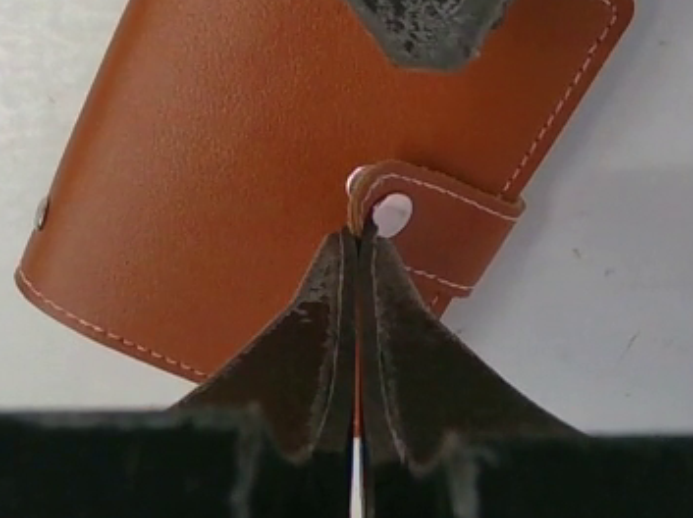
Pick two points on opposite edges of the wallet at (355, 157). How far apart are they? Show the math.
Physical size ≈ 7.7 cm
Endpoints: (109, 49), (512, 226)
Apparent size = √((512 − 109)² + (226 − 49)²) = 440 px
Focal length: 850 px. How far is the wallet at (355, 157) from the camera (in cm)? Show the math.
Depth = focal length × physical size / apparent size = 850 × 7.7 / 440 = 14.9 cm
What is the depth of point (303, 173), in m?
0.148
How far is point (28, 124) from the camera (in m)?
0.168
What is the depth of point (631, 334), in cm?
18.9
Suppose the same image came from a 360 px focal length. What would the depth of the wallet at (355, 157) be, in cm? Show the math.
Depth = focal length × physical size / apparent size = 360 × 7.7 / 440 = 6.3 cm
